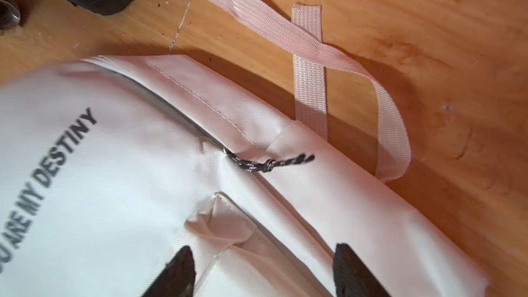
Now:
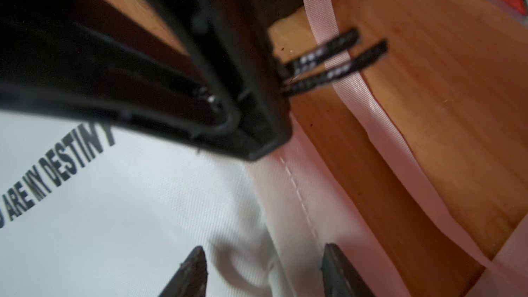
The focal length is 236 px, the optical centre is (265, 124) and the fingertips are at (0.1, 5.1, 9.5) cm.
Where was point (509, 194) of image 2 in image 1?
[382, 21]
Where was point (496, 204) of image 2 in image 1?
[374, 36]
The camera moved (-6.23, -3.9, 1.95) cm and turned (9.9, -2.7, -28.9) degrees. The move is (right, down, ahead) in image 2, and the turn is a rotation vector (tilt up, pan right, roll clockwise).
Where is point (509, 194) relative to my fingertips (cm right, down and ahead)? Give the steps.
In image 1: (382, 21)
Lens distortion: small
Corrected for the turn = (382, 21) rotated by (-9.9, 2.7, 28.9) degrees = (417, 133)
Disparity in x = 417 − 509 = -92 px
Pixels from centre = 417 − 265 = 152 px
Depth = (focal length × move right − pixels from centre × move ahead) / disparity = (236 × (-6.23) − 152 × 1.95) / (-92) = (-1470.28 − 296.4) / (-92) = -1766.68 / (-92) = 19.2 cm
Right of the camera ≈ 20.0 cm
Down from the camera ≈ 5.3 cm
Offset = (right, down, depth) − fingertips = (20.0, 5.3, 19.2) − (0.1, 5.1, 9.5) = (19.9, 0.2, 9.7) cm
Is that point where the fingertips would close? no
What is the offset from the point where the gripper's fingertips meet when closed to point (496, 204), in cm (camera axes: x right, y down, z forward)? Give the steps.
In image 1: (374, 36)
Lens distortion: small
Corrected for the turn = (374, 36) rotated by (-9.9, 2.7, 28.9) degrees = (403, 142)
Disparity in x = 403 − 496 = -93 px
Pixels from centre = 403 − 265 = 138 px
Depth = (focal length × move right − pixels from centre × move ahead) / disparity = (236 × (-6.23) − 138 × 1.95) / (-93) = (-1470.28 − 269.1) / (-93) = -1739.38 / (-93) = 18.7 cm
Right of the camera ≈ 18.4 cm
Down from the camera ≈ 5.9 cm
Offset = (right, down, depth) − fingertips = (18.4, 5.9, 18.7) − (0.1, 5.1, 9.5) = (18.3, 0.8, 9.2) cm
Is that point where the fingertips would close? no
